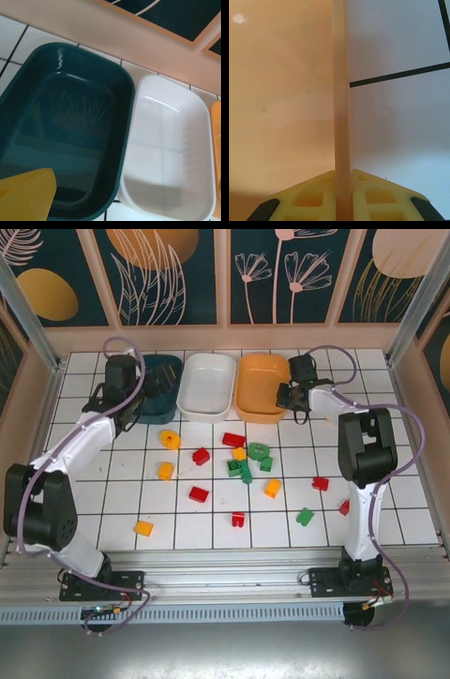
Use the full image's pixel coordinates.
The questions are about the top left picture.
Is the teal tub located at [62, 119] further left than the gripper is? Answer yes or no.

Yes

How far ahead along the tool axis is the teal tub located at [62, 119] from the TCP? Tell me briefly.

191 mm more.

